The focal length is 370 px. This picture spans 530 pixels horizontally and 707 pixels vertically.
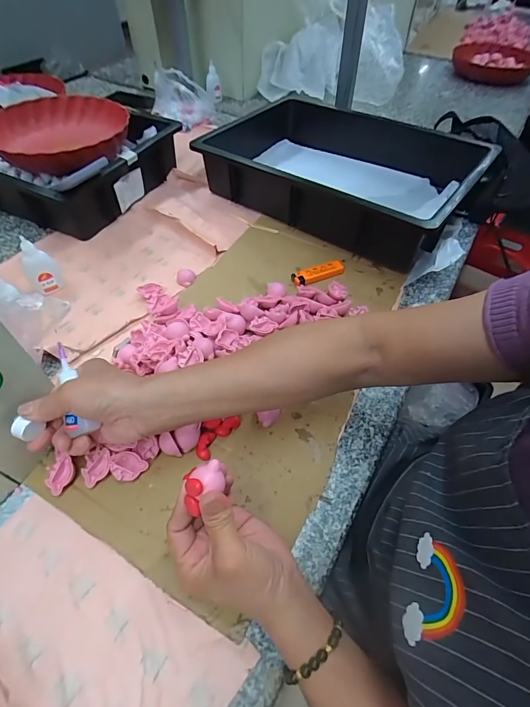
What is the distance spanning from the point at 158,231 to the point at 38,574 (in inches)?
20.40

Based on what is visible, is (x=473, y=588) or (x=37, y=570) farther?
(x=37, y=570)

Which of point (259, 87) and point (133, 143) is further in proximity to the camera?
point (259, 87)

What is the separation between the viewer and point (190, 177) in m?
0.74

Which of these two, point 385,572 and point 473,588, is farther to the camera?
point 385,572

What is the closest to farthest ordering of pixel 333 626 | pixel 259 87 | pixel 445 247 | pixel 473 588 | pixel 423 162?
1. pixel 473 588
2. pixel 333 626
3. pixel 445 247
4. pixel 423 162
5. pixel 259 87

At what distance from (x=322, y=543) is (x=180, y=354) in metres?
0.25

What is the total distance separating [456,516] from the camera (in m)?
0.28

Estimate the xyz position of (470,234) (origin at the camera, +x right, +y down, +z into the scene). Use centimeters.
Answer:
(38.1, -22.1, 68.1)

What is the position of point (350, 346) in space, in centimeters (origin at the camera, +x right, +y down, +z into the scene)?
(7.9, -0.6, 33.9)

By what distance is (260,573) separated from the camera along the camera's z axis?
27.2 centimetres

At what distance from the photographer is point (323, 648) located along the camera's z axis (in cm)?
27.0

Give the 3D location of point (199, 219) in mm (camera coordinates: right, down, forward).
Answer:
(-117, -239, 653)

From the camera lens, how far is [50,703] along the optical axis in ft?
0.92

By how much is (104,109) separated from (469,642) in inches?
36.58

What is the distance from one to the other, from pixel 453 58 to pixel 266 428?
1.65 meters

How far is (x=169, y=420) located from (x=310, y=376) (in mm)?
135

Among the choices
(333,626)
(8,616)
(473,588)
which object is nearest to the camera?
(473,588)

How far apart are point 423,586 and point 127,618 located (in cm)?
24.4

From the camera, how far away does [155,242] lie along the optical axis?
2.042 feet

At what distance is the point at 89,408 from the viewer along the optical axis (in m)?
0.32

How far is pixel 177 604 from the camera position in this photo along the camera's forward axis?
1.046 feet

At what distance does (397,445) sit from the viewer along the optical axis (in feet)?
1.61
